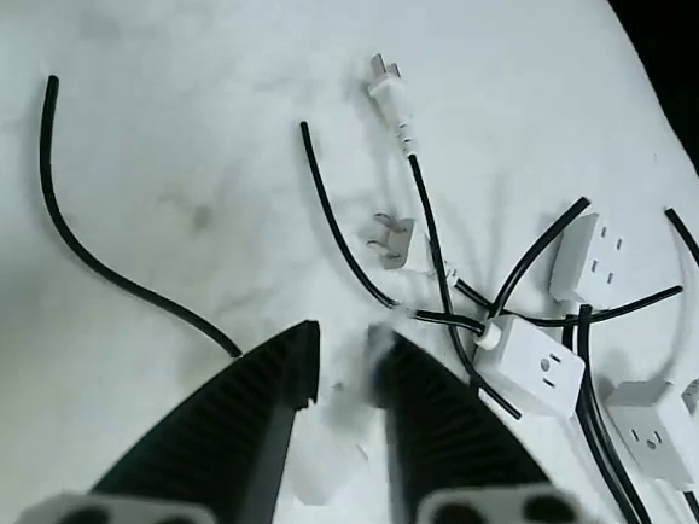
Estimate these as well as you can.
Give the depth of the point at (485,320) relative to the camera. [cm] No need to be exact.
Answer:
roughly 26 cm
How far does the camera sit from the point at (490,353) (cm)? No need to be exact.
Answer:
roughly 23 cm
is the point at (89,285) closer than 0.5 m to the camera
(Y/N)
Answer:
Y
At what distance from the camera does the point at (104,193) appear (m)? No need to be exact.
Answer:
roughly 0.20 m
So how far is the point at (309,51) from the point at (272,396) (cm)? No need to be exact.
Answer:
roughly 19 cm
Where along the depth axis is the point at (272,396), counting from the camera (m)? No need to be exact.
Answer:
roughly 0.11 m
